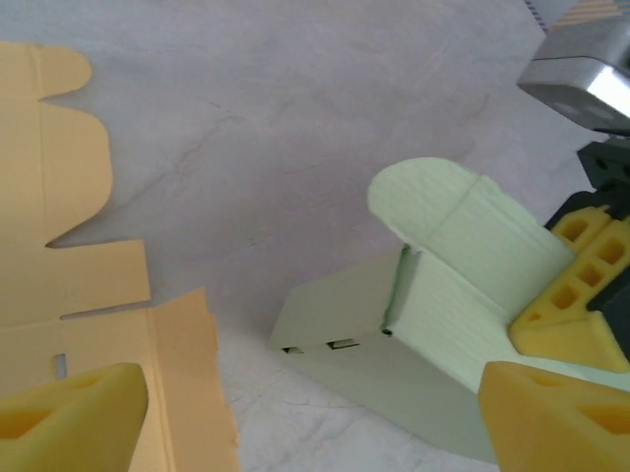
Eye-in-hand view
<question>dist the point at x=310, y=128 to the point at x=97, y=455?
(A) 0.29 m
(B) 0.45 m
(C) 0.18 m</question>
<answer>A</answer>
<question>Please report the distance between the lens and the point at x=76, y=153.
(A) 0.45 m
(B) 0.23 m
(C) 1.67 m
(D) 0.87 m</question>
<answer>B</answer>
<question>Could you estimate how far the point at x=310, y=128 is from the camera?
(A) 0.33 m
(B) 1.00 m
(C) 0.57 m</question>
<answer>A</answer>
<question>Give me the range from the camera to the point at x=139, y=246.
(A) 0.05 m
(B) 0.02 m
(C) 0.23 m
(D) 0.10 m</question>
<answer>C</answer>
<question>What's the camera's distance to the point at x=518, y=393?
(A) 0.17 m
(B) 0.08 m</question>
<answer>B</answer>
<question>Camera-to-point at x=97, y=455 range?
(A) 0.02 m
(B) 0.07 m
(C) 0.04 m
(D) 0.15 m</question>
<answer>B</answer>
